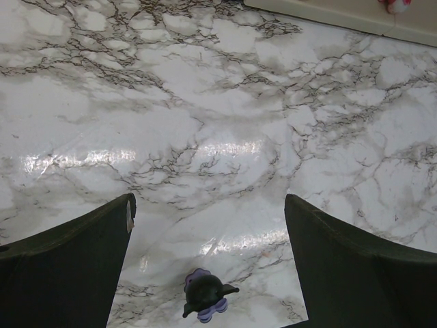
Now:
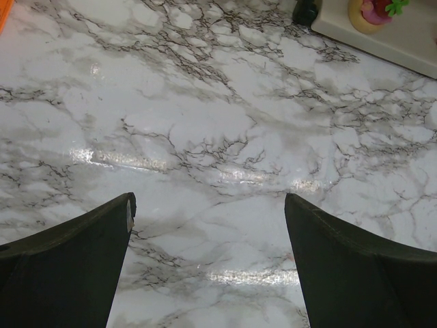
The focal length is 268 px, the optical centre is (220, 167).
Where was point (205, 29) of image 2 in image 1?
[123, 27]
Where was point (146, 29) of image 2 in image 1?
[51, 40]
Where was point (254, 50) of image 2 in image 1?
[185, 40]
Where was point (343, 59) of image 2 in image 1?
[285, 32]
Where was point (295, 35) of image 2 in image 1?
[229, 13]
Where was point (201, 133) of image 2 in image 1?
[145, 149]
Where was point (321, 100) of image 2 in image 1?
[269, 82]
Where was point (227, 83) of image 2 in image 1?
[162, 86]
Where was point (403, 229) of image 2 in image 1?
[370, 196]
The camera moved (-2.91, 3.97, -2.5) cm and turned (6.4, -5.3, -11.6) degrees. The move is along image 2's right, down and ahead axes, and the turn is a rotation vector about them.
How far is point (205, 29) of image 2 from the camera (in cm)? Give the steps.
In image 1: (123, 27)
Lens distortion: small
Corrected for the turn = (123, 27) rotated by (-6.4, 5.3, 11.6) degrees = (179, 53)
Shift in x = 179 − 205 = -26 px
Pixels from centre = 179 − 220 = -41 px
Depth = (focal length × move right − pixels from centre × move ahead) ÷ shift = (268 × (-2.91) − (-41) × (-2.5)) ÷ (-26) = (-779.88 − 102.5) ÷ (-26) = -882.38 ÷ (-26) = 33.9 cm
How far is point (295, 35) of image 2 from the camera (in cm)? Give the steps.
In image 1: (229, 13)
Lens distortion: small
Corrected for the turn = (229, 13) rotated by (-6.4, 5.3, 11.6) degrees = (279, 56)
Shift in y = 56 − 35 = 21 px
Pixels from centre = 56 − 167 = -111 px
Depth = (focal length × move down − pixels from centre × move ahead) ÷ shift = (268 × 3.97 − (-111) × (-2.5)) ÷ 21 = (1063.96 − 277.5) ÷ 21 = 786.46 ÷ 21 = 37.5 cm
